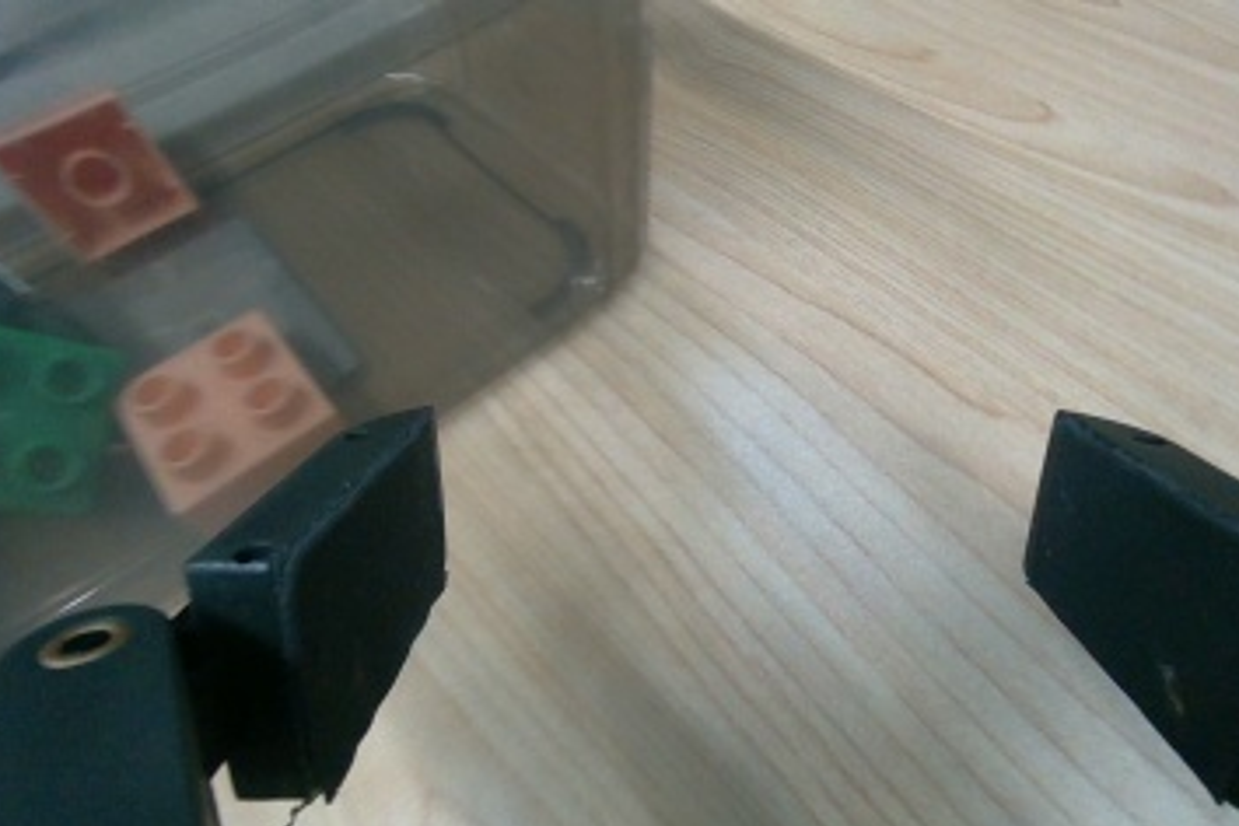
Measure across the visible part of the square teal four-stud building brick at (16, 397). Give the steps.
True size ≈ 3.2 cm
Opposite edges: (9, 510), (21, 335)
Size in the image = √((21 − 9)² + (510 − 335)²) = 175 px
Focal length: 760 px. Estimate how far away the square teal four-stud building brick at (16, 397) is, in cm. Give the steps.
Depth = focal length × true size / size in the image = 760 × 3.2 / 175 = 13.9 cm
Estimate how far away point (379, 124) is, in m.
0.226
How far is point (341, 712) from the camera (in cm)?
7.0
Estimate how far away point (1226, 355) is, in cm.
16.3
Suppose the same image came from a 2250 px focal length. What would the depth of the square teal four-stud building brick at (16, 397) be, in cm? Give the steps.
Depth = focal length × true size / size in the image = 2250 × 3.2 / 175 = 41.1 cm
